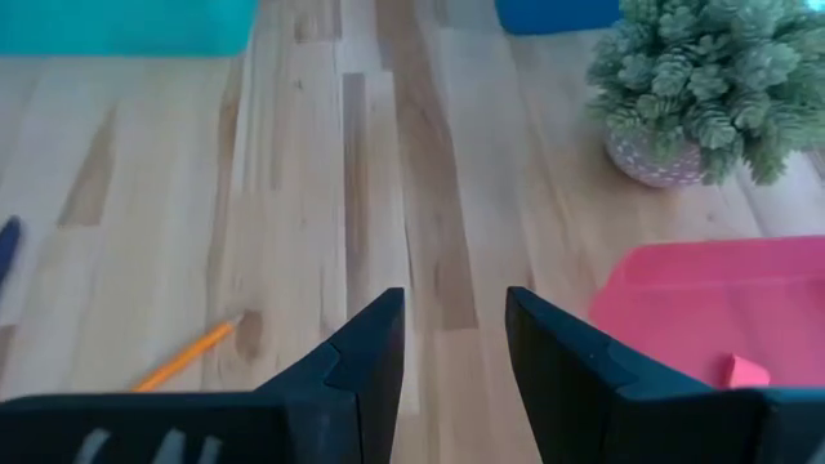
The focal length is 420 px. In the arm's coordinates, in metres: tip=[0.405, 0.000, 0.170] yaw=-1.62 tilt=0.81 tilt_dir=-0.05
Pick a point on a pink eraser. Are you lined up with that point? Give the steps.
Pink eraser: pixel (749, 374)
Going straight down, the gripper lands at: (436, 382)
Offset right in the picture ≈ 0.202 m
Offset up in the picture ≈ 0.003 m
Picture right, in the arm's axes = (cos(yaw), sin(yaw)) = (cos(-1.62), sin(-1.62)) = (-0.049, -0.999)
Picture up, in the arm's axes = (-sin(yaw), cos(yaw)) = (0.999, -0.049)
Move = offset right × picture right + offset up × picture up = 0.202 × (-0.049, -0.999) + 0.003 × (0.999, -0.049) = (-0.007, -0.202) m
Target = tip + move = (0.405, 0.000) + (-0.007, -0.202) = (0.398, -0.202) m
Distance to move = √((-0.007)² + (-0.202)²) = 0.202 m
Lined up (within 0.02 m)? 0.202 ≥ 0.02, so no
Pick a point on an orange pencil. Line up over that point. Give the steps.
Orange pencil: pixel (224, 328)
Going straight down, the gripper lands at: (436, 382)
Offset right in the picture ≈ -0.141 m
Offset up in the picture ≈ 0.033 m
Picture right, in the arm's axes = (cos(yaw), sin(yaw)) = (cos(-1.62), sin(-1.62)) = (-0.049, -0.999)
Picture up, in the arm's axes = (-sin(yaw), cos(yaw)) = (0.999, -0.049)
Move = offset right × picture right + offset up × picture up = -0.141 × (-0.049, -0.999) + 0.033 × (0.999, -0.049) = (0.040, 0.139) m
Target = tip + move = (0.405, 0.000) + (0.040, 0.139) = (0.445, 0.139) m
Distance to move = √(0.040² + 0.139²) = 0.145 m
Lined up before moving (within 0.02 m)? 0.145 ≥ 0.02, so no
